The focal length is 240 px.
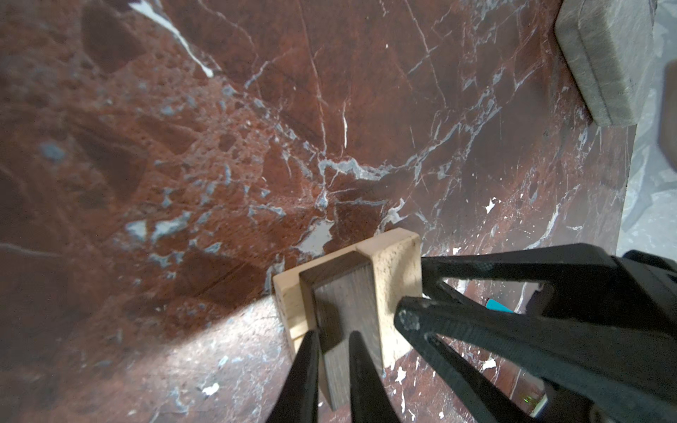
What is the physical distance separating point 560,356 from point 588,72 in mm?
279

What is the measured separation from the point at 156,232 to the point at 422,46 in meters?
0.157

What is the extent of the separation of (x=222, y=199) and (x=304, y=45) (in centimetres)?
7.1

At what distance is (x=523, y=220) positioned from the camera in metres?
0.231

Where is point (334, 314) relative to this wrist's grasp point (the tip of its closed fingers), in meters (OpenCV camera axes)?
(0.000, -0.012, 0.003)

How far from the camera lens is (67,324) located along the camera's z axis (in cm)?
7.9

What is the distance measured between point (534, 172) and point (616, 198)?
29.6cm

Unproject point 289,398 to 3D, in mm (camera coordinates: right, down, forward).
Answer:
(-13, 47, 63)

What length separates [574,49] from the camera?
20.8 centimetres

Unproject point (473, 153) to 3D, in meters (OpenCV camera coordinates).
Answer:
(0.100, -0.040, 0.174)

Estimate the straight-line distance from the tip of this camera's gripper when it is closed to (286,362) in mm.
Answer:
45

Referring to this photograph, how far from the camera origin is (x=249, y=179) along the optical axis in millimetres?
101

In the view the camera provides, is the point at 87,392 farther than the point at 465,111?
No

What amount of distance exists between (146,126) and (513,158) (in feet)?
0.817

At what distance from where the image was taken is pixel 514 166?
0.207m

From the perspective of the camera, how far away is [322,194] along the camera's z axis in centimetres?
11.9

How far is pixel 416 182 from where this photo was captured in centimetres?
15.0

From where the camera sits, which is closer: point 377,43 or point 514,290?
point 377,43

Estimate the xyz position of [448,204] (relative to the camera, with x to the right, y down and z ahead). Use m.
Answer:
(0.080, -0.004, 0.170)

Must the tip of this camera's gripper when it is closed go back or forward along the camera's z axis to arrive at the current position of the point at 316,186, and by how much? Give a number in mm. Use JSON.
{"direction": "forward", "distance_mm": 22}

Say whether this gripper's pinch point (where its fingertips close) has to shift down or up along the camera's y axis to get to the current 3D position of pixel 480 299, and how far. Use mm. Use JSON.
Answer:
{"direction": "down", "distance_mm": 23}

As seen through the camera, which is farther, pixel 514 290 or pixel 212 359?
pixel 514 290

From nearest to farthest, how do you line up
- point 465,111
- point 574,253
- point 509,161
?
point 574,253, point 465,111, point 509,161

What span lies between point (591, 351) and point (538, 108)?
0.218m

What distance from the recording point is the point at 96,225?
79 mm

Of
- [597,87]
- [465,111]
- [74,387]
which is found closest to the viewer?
[74,387]

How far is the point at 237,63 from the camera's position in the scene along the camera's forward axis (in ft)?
0.302
